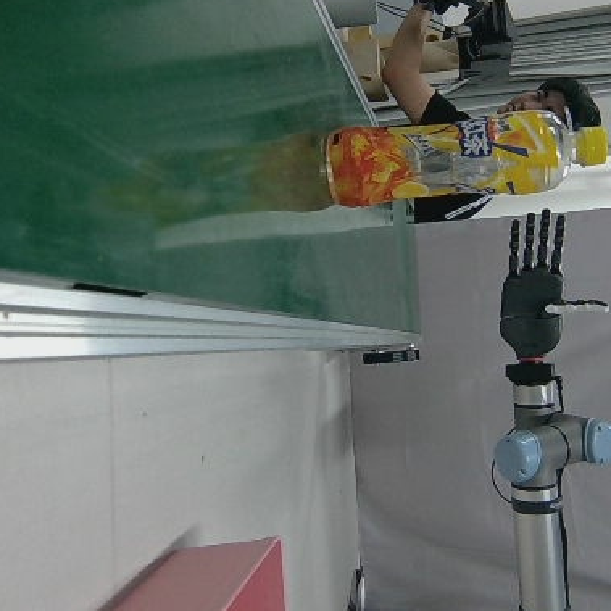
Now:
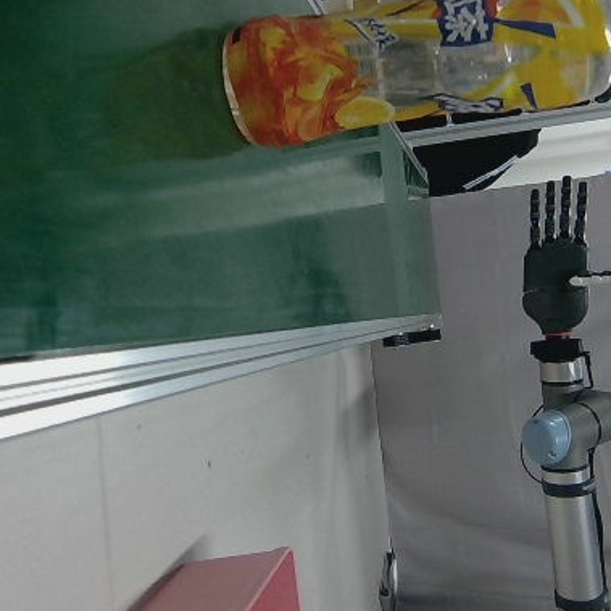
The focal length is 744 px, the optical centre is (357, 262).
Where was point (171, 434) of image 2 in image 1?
[172, 425]
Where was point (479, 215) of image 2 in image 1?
[461, 243]
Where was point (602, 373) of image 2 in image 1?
[572, 398]
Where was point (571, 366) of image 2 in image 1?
[543, 390]
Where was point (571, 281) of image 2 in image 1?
[546, 308]
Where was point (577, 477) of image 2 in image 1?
[546, 495]
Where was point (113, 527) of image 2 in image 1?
[119, 506]
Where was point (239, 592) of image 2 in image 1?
[232, 573]
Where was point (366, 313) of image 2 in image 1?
[362, 319]
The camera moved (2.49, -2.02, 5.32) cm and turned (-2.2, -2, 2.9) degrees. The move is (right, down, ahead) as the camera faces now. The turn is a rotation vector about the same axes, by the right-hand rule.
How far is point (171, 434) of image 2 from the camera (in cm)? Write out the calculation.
Match in image 1: (172, 425)
Lens distortion: small
Without the rotation = (172, 425) rotated by (2.2, 2, -2.9) degrees = (208, 402)
Parallax in x = 208 − 171 = 37 px
Pixels from centre = 208 − 357 = -149 px
Depth = (focal length × move right − pixels from centre × move ahead) / parallax = (744 × 2.49 − (-149) × 5.32) / 37 = (1852.56 − (-792.68)) / 37 = 2645.24 / 37 = 71.5 cm
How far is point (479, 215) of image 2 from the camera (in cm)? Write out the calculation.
Match in image 1: (461, 243)
Lens distortion: small
Without the rotation = (461, 243) rotated by (2.2, 2, -2.9) degrees = (486, 208)
Parallax in x = 486 − 479 = 7 px, too small to triangulate
Estimated depth ≈ 167.8 cm
